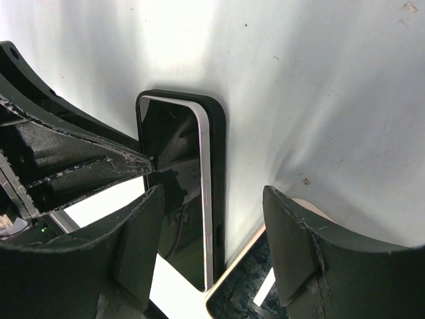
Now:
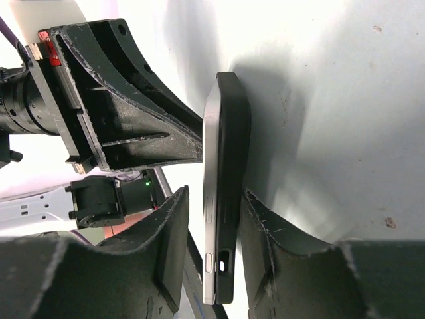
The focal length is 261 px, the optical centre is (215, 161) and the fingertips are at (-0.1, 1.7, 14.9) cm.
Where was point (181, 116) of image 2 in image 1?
[112, 136]
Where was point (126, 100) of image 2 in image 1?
[56, 130]
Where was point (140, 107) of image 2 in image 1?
[73, 135]
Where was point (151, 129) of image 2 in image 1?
[83, 155]
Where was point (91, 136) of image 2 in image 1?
[9, 181]
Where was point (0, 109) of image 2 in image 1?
out of view
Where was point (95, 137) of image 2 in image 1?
[15, 181]
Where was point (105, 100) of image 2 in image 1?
[17, 136]
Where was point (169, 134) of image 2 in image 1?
[105, 156]
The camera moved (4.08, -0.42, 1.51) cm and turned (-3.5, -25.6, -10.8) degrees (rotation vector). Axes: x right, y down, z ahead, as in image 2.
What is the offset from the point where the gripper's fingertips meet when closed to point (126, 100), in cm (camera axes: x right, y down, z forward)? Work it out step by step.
Same point in image 1: (56, 130)
Lens distortion: small
Corrected for the turn = (56, 130) rotated by (3.5, 25.6, 10.8) degrees = (196, 104)
Shift in x = 196 - 126 = 70 px
Pixels from centre = 196 - 215 = -19 px
Depth = (focal length * move right - pixels from centre * move ahead) / shift = (261 * 4.08 - (-19) * 1.51) / 70 = (1064.88 - (-28.69)) / 70 = 1093.57 / 70 = 15.6 cm
Right of the camera = (x - centre x) * depth / focal length = (126 - 215) * 15.6 / 261 = -5.3 cm
Down from the camera = (y - centre y) * depth / focal length = (100 - 161) * 15.6 / 261 = -3.6 cm
From the fingertips = (right, down, depth) - fingertips = (-5.3, -3.6, 15.6) - (-0.1, 1.7, 14.9) = (-5.2, -5.3, 0.7) cm
Between the fingers? no
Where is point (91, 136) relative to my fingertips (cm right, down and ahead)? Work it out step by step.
Same point in image 1: (9, 181)
Lens distortion: small
Corrected for the turn = (9, 181) rotated by (3.5, 25.6, 10.8) degrees = (157, 141)
Shift in x = 157 - 91 = 66 px
Pixels from centre = 157 - 215 = -58 px
Depth = (focal length * move right - pixels from centre * move ahead) / shift = (261 * 4.08 - (-58) * 1.51) / 66 = (1064.88 - (-87.58)) / 66 = 1152.46 / 66 = 17.5 cm
Right of the camera = (x - centre x) * depth / focal length = (91 - 215) * 17.5 / 261 = -8.3 cm
Down from the camera = (y - centre y) * depth / focal length = (136 - 161) * 17.5 / 261 = -1.7 cm
From the fingertips = (right, down, depth) - fingertips = (-8.3, -1.7, 17.5) - (-0.1, 1.7, 14.9) = (-8.2, -3.4, 2.6) cm
Between the fingers? no
